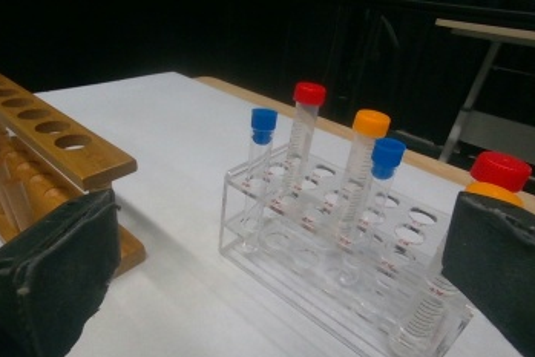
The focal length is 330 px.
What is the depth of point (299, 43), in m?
1.583
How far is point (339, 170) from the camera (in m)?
0.250
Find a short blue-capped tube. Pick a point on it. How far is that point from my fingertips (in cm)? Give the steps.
Where the fingertips would meet: at (272, 202), depth ≈ 11.2 cm
Short blue-capped tube: at (264, 115), depth ≈ 20.3 cm
Ahead = object depth − fingertip depth = 20.3 − 11.2 = 9.1 cm
Right of the fingertips ≈ 0.2 cm
Down from the fingertips ≈ -4.8 cm
Straight-line distance = √(ahead² + right² + down²) = √(9.1² + 0.2² + (-4.8)²) = 10.3 cm
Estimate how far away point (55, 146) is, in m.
0.209
